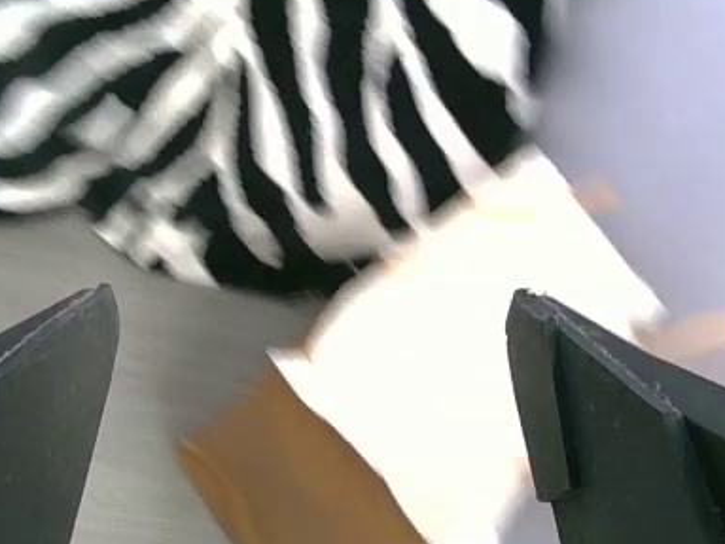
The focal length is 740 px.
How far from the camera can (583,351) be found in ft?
0.371

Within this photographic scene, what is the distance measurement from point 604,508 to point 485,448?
0.249m

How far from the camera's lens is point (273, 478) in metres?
0.432

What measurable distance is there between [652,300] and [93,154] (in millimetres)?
387

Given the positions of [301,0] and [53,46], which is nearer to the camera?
[53,46]

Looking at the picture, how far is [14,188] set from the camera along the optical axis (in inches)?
21.11

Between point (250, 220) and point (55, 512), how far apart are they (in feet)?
1.485

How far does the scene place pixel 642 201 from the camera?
53.3cm

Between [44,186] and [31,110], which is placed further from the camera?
[44,186]

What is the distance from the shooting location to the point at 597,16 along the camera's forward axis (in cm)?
63.3

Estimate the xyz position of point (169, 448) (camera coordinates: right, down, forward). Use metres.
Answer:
(-0.143, 0.130, 0.553)

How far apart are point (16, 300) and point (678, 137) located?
49.0 centimetres

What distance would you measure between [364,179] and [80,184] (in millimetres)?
219

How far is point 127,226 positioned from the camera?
1.867 feet

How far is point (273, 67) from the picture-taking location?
0.503 meters

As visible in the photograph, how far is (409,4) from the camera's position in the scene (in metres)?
0.525

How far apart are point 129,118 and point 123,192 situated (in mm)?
83

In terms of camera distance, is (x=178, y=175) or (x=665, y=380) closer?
(x=665, y=380)

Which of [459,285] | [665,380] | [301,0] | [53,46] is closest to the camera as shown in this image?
[665,380]

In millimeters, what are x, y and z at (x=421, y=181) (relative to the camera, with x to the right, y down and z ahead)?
(45, -71, 578)

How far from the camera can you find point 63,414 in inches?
4.69

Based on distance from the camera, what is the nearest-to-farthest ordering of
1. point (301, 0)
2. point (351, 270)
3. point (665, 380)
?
point (665, 380)
point (301, 0)
point (351, 270)

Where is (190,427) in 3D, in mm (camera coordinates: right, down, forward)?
(-130, 117, 564)
